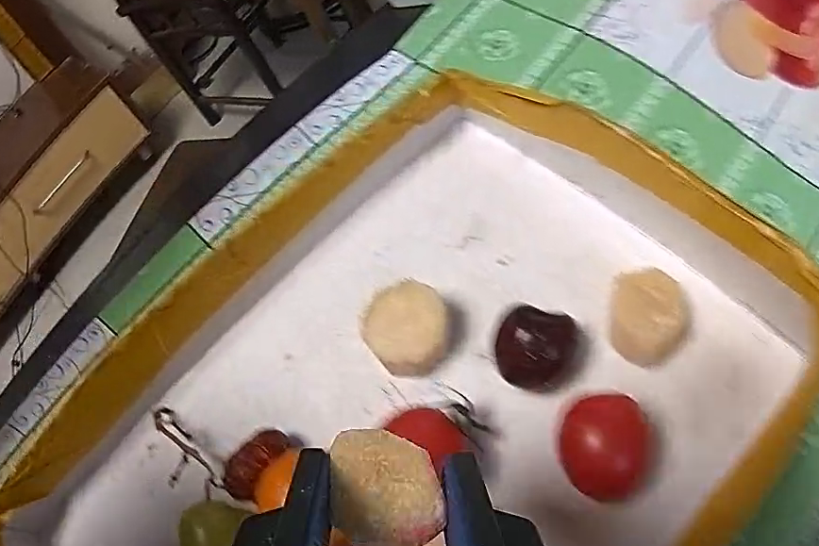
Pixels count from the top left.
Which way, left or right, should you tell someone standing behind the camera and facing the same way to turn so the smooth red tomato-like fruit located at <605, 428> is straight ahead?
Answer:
right
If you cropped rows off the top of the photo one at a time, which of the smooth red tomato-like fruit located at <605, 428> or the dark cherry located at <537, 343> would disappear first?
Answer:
the dark cherry
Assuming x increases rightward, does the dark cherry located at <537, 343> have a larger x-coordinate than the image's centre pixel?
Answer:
yes
